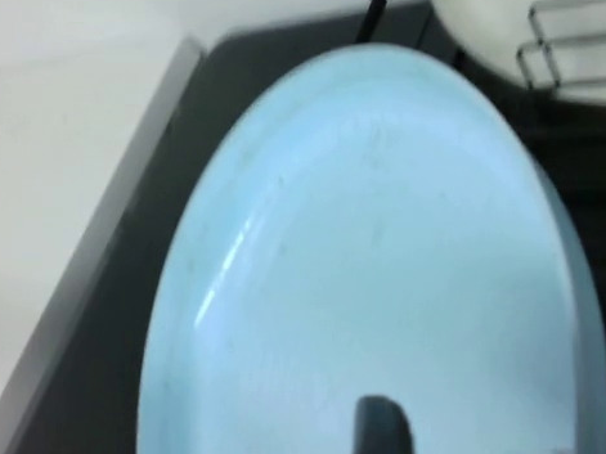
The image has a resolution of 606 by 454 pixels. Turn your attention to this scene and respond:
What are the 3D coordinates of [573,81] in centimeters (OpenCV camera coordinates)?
(16.5, -8.9, 49.1)

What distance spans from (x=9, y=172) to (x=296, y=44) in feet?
1.502

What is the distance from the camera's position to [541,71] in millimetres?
492

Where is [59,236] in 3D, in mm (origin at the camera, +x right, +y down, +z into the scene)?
(-266, 10, 845)

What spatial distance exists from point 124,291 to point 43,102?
1.431 ft

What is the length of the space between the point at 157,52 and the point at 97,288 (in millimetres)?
331

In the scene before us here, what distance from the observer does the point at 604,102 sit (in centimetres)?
49.6

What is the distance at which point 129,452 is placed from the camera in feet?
1.996

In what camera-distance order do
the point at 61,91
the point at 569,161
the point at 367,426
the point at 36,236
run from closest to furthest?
the point at 367,426, the point at 569,161, the point at 36,236, the point at 61,91

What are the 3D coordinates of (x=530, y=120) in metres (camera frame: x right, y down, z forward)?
(0.149, -0.070, 0.525)

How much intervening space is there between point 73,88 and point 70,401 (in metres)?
0.471

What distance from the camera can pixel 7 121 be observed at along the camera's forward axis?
1.076 m

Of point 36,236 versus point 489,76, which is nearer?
point 489,76

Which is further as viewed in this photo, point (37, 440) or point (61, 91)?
point (61, 91)

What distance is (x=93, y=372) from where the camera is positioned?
0.677 metres

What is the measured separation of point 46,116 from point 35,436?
476 mm

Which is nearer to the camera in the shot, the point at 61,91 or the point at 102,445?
the point at 102,445

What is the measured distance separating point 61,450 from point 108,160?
0.347 m

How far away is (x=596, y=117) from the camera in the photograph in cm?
49.9

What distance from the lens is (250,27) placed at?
839 millimetres

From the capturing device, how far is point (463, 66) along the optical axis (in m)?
0.581

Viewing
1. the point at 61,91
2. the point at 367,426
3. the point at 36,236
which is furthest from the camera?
the point at 61,91

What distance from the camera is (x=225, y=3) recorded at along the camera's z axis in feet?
2.771
